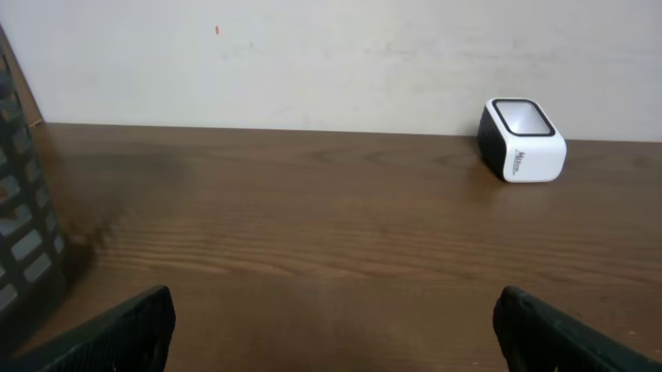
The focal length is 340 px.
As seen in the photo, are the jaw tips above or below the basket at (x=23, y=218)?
Below
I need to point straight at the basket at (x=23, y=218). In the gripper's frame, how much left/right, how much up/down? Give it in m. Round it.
0.22 metres to the left / 0.05 metres down
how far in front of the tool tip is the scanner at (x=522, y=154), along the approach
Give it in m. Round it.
0.35 metres
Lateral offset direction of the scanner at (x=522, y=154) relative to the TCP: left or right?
Right
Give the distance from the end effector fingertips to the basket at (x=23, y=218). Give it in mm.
266 millimetres
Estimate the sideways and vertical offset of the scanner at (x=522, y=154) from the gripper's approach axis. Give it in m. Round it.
0.25 metres to the right / 0.08 metres down
